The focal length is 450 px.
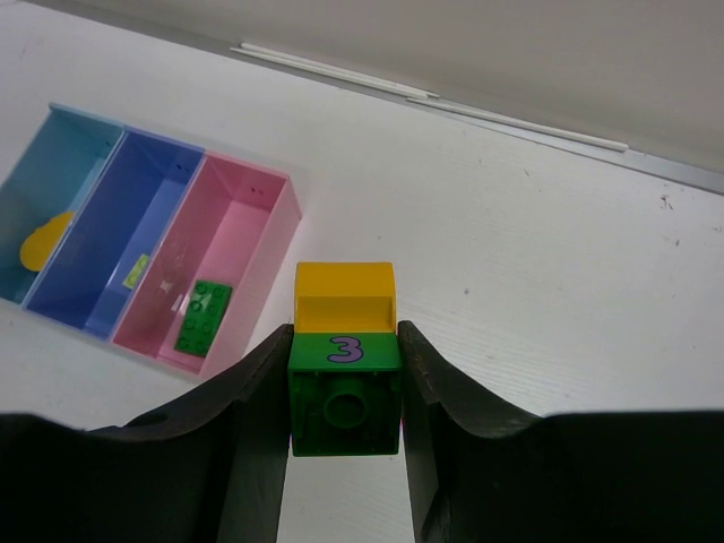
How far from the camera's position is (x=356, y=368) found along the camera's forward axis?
0.390 ft

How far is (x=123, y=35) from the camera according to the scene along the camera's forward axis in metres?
0.495

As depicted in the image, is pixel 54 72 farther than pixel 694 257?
Yes

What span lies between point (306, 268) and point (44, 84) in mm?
506

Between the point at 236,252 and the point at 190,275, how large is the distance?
0.045 m

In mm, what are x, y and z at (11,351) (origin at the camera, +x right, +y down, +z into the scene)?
(-311, 68, 390)

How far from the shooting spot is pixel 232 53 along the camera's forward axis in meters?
0.493

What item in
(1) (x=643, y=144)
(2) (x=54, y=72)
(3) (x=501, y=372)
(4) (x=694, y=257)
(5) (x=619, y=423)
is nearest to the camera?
(5) (x=619, y=423)

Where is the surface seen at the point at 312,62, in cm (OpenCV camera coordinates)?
(-5.7, -23.3, 49.0)

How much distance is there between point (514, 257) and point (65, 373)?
1.342 feet

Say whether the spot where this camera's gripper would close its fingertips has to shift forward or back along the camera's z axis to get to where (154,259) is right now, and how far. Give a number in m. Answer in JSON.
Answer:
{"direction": "forward", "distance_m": 0.186}

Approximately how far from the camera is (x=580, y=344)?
1.250 feet

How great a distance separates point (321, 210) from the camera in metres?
0.423

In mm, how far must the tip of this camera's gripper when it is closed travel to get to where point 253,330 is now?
260

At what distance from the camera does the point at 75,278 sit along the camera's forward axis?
14.31 inches

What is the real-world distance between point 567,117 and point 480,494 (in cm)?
47.8

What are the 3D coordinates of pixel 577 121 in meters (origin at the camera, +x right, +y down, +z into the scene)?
(0.216, -0.155, 0.450)

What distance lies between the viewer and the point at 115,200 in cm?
38.2

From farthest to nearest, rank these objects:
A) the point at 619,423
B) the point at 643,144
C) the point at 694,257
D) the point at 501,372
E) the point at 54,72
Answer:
the point at 54,72 > the point at 643,144 > the point at 694,257 > the point at 501,372 > the point at 619,423

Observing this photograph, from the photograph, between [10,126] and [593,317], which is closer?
[593,317]

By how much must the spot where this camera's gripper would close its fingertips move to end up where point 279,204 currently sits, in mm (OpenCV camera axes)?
(-61, -74, 201)

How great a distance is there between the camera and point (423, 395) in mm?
86

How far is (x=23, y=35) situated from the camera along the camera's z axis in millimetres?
497

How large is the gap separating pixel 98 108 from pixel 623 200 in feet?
1.765

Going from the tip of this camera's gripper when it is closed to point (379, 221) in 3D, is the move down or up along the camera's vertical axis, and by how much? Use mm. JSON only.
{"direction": "up", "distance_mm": 69}

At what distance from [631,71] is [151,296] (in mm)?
439

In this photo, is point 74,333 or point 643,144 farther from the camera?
point 643,144
